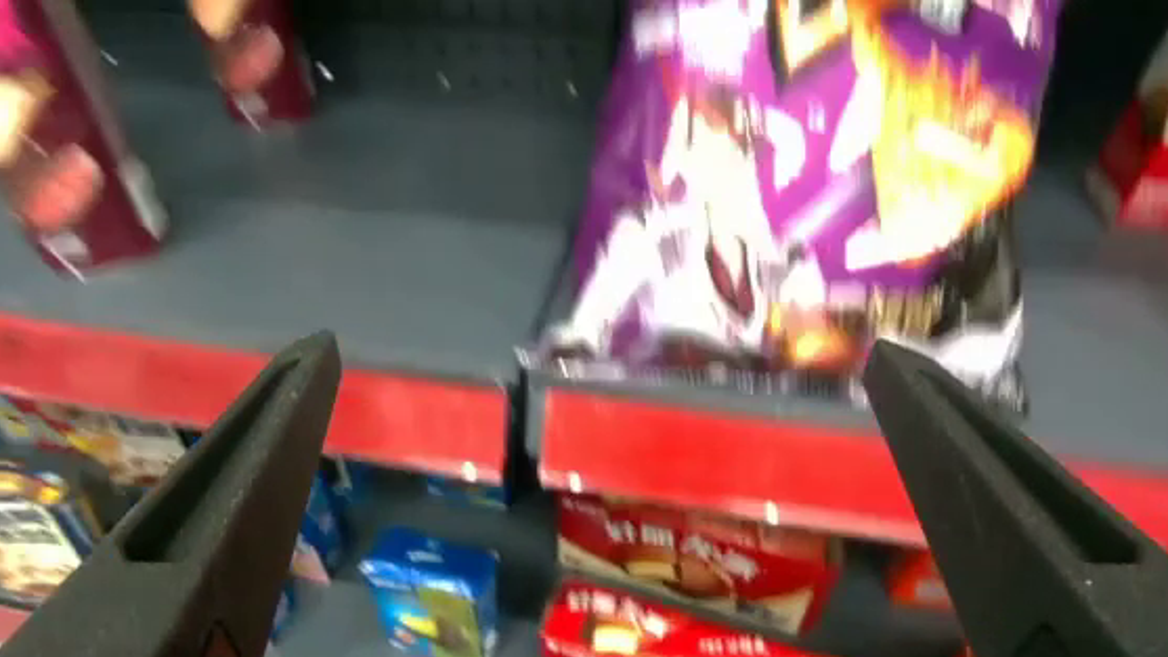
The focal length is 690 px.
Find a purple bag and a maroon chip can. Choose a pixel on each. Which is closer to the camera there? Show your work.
Purple bag: pixel (820, 124), depth ≈ 22.5 cm
Maroon chip can: pixel (5, 53), depth ≈ 27.5 cm
Compare the depths: 22.5 < 27.5
Closer to the camera: purple bag
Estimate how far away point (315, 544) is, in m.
0.616
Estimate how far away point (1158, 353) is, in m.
0.287
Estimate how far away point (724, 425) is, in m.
0.267
